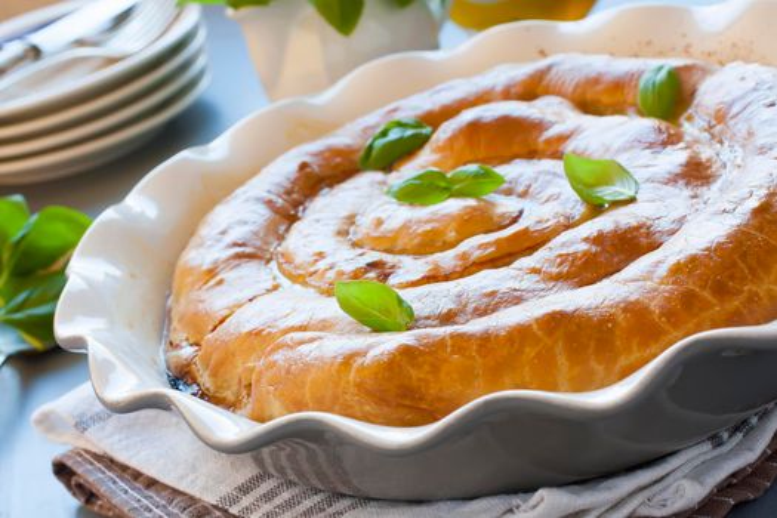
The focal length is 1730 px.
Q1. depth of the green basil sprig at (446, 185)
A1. 642 mm.

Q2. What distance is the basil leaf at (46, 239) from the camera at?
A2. 759 mm.

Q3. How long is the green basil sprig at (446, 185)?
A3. 44 mm.

